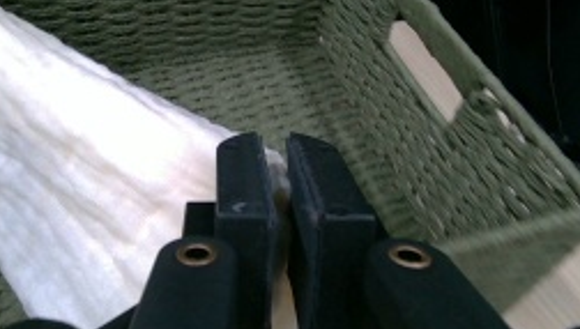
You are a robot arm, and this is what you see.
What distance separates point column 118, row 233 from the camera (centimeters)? 12.3 centimeters
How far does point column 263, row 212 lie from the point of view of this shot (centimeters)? 7.6 centimeters
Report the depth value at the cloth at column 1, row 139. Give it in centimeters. 13.1 centimeters
